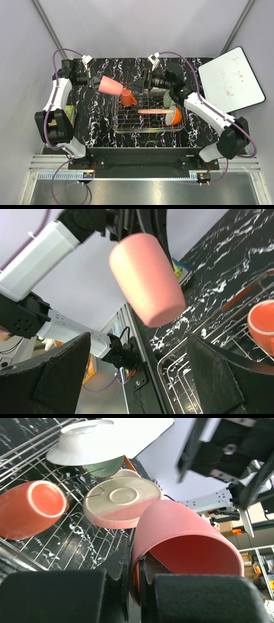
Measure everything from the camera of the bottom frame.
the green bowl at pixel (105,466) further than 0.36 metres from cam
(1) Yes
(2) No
1
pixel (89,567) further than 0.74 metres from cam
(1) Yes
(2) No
2
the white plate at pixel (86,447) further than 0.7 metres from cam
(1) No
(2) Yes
1
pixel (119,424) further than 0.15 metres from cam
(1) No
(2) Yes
2
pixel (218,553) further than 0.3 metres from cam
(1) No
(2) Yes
1
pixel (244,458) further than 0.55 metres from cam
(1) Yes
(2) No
2
